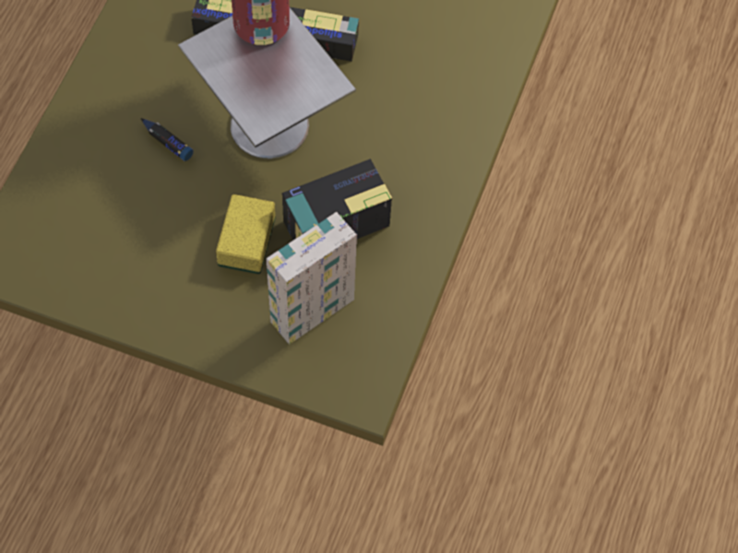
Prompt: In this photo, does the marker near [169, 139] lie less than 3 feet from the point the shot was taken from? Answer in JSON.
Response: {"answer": false}

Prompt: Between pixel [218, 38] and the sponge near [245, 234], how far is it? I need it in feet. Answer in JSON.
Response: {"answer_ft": 0.8}

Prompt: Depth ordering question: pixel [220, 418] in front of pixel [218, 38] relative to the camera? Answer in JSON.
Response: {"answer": false}

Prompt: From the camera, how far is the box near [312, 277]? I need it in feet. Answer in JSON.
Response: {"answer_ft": 5.9}

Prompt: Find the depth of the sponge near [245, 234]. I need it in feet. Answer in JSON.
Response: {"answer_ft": 6.4}

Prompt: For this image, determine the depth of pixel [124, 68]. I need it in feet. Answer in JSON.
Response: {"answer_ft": 6.9}

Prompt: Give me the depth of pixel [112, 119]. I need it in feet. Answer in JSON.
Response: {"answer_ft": 6.8}

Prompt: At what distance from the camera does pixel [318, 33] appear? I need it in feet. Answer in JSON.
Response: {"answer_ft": 6.9}

